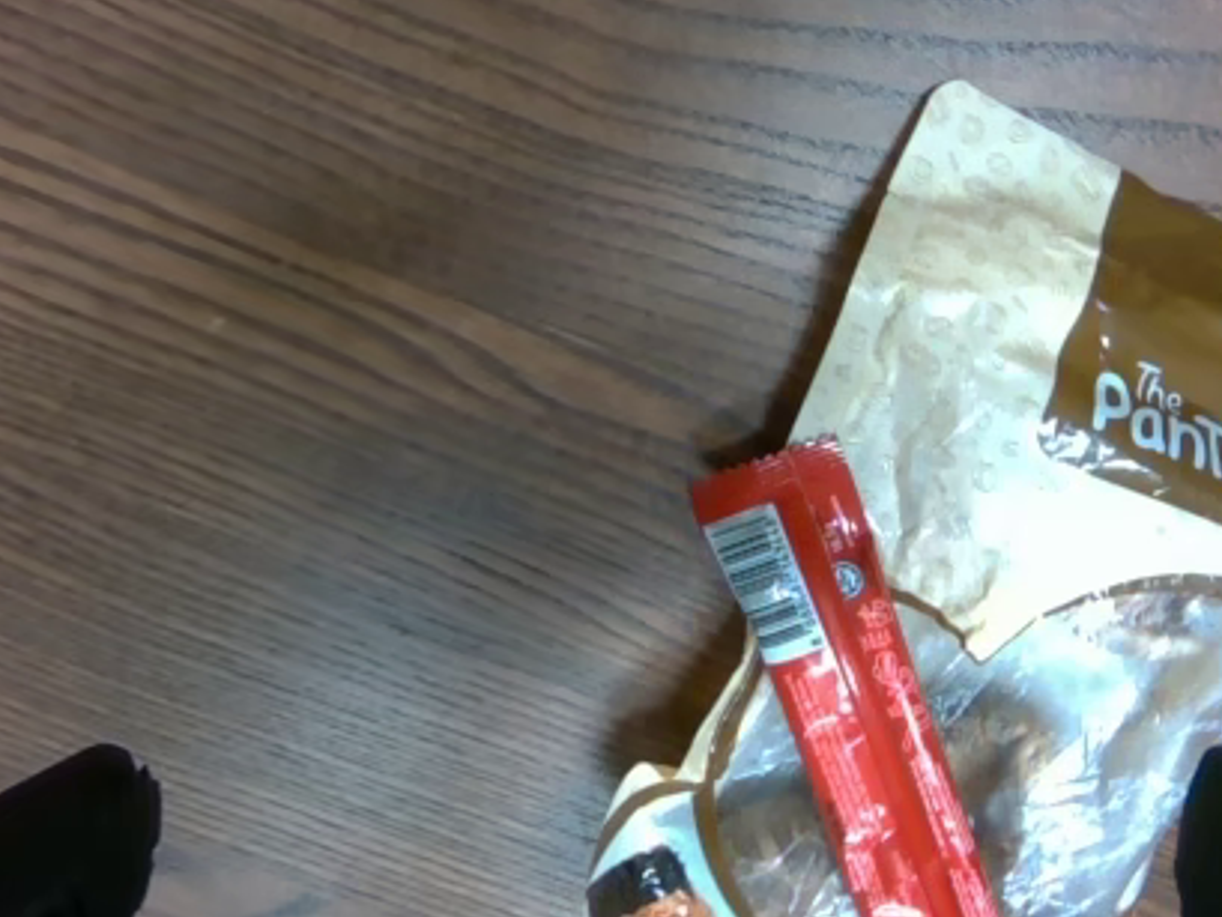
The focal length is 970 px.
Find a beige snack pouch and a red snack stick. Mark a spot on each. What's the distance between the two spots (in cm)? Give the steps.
Beige snack pouch: pixel (1178, 443), depth ≈ 19.3 cm
Red snack stick: pixel (781, 512), depth ≈ 20.1 cm
Gap across the image ≈ 8.0 cm
Depth gap = 20.1 − 19.3 = 0.8 cm
Straight-line distance = √(gap across the image² + depth gap²) = √(8.0² + 0.8²) = 8.0 cm
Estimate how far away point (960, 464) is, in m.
0.196
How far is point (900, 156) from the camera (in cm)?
19.9
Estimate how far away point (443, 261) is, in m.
0.207
